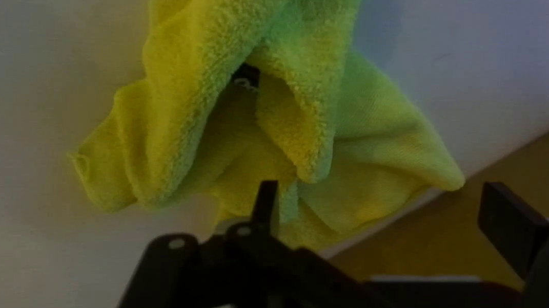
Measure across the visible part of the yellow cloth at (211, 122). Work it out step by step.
Actual size ≈ 20.4 cm
Opposite edges: (79, 177), (365, 59)
Apparent size = sqrt((365 - 79)^2 + (177 - 59)^2) = 309 px
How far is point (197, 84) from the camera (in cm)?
17.8
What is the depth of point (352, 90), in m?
0.232
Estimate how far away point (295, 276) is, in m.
0.088
